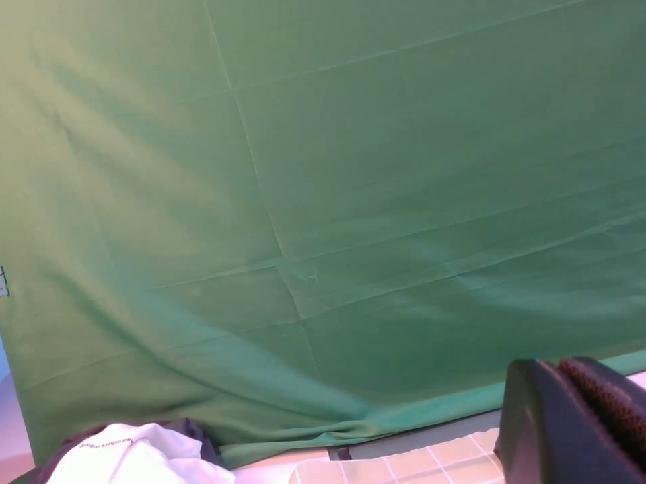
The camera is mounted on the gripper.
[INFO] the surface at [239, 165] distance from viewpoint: 25.2 in.
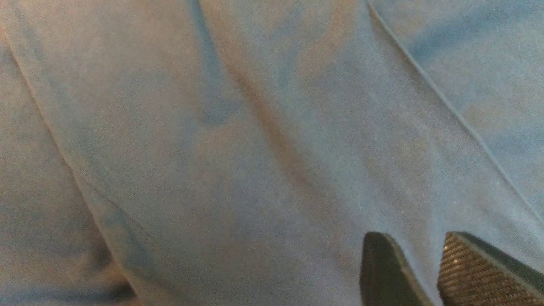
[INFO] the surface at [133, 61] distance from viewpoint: 7.8 in.
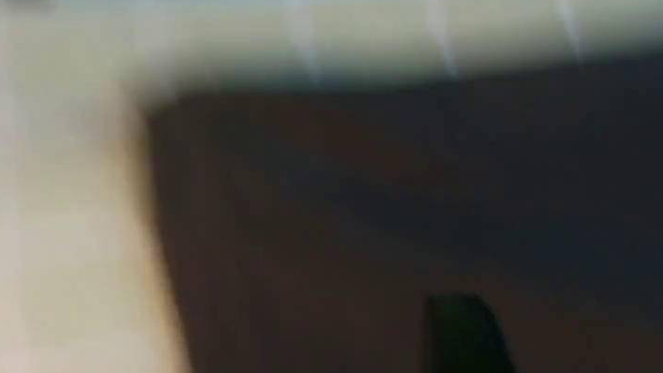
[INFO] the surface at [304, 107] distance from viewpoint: 9.8 in.
